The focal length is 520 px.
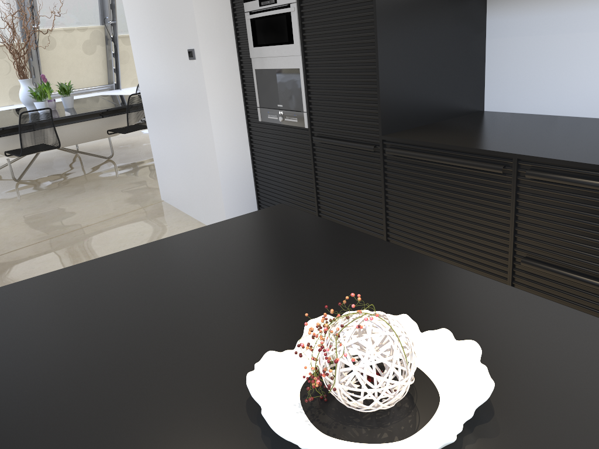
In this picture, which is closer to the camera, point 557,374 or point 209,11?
point 557,374

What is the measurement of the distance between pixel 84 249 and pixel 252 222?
9.35ft

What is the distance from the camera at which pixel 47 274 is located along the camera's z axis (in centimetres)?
134

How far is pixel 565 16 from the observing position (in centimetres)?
252

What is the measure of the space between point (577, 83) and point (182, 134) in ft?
9.17

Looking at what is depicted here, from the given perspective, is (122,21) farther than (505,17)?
Yes

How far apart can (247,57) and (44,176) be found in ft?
14.2

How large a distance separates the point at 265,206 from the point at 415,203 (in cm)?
154

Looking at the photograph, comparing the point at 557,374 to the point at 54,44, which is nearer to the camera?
the point at 557,374

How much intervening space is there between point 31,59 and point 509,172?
9238 millimetres

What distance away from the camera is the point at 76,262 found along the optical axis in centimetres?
373

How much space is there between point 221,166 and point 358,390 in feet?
10.4

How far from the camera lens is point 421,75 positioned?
106 inches

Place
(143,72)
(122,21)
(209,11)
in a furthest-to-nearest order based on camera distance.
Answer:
(122,21) → (143,72) → (209,11)

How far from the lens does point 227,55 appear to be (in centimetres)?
356

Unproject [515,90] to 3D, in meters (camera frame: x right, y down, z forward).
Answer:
(1.18, -0.74, 2.85)

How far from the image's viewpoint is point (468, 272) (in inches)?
44.0

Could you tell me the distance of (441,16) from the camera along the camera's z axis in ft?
8.77

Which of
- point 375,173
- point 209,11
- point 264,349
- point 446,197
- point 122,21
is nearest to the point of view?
point 264,349

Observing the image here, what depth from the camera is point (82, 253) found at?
390cm

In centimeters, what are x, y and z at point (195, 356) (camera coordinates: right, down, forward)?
(-18, 23, 92)

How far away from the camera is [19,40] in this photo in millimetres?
6612

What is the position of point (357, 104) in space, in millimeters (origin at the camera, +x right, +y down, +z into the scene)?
(302, -628, 2723)
